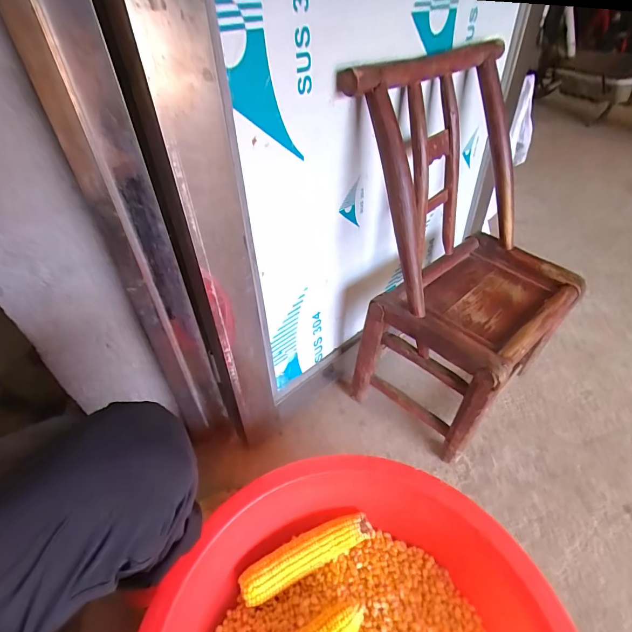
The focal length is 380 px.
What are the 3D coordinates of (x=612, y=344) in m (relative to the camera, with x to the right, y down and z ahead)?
(0.769, 0.075, 0.972)

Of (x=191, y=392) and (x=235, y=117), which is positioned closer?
(x=235, y=117)

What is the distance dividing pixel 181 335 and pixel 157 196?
0.238 meters

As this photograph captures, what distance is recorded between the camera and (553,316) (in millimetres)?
659

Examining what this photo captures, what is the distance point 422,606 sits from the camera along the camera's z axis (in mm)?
566

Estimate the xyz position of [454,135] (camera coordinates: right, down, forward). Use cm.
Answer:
(24.6, -32.1, 66.8)

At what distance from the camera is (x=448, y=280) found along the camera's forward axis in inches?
29.18

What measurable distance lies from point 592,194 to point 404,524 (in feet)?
5.646

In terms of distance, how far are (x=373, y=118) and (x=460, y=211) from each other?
547 millimetres

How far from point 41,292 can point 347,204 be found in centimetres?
48.8

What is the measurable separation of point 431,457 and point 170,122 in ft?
2.388

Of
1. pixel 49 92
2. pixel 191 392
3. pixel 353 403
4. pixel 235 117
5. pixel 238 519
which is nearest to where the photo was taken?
pixel 49 92

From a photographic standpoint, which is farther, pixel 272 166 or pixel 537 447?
pixel 537 447

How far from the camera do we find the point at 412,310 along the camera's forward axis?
2.079 feet

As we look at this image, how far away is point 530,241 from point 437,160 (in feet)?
3.338

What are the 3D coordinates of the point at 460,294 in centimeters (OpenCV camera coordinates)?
(27.3, -4.0, 71.1)

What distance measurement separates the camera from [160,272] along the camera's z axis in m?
0.531

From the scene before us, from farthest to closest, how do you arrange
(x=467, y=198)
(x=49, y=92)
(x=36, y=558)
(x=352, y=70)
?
(x=467, y=198)
(x=352, y=70)
(x=49, y=92)
(x=36, y=558)

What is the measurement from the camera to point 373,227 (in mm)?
732

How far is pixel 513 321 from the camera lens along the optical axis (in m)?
0.658

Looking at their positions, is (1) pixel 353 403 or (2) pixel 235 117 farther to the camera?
(1) pixel 353 403

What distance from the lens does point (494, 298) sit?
70.5 centimetres

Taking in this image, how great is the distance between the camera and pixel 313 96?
20.46 inches
